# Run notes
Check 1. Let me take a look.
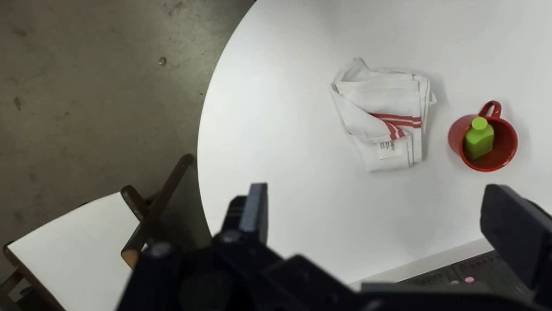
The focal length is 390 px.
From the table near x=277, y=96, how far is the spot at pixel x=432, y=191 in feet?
1.1 feet
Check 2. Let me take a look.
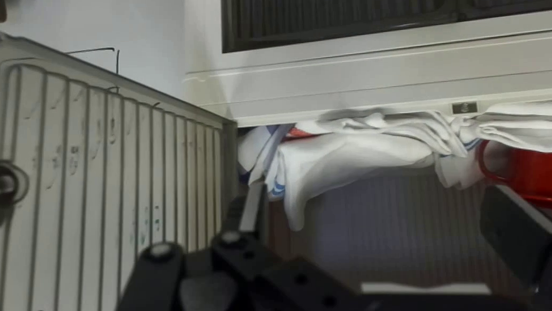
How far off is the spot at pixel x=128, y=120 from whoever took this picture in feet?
0.8 feet
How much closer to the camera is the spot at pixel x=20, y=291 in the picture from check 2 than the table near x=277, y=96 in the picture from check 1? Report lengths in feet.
1.8 feet
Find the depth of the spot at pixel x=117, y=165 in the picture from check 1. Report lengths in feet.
5.5 feet
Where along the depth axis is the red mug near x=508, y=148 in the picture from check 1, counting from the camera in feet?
2.0 feet
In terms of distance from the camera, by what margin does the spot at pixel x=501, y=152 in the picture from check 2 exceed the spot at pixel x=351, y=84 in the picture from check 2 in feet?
0.2 feet
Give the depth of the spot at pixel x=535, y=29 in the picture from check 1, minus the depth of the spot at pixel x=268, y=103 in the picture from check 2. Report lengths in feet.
1.0 feet
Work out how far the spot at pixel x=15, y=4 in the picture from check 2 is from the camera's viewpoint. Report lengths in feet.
2.5 feet
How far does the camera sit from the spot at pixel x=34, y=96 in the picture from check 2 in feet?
0.6 feet
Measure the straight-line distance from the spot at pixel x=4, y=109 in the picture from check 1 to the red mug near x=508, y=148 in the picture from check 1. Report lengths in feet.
6.1 feet
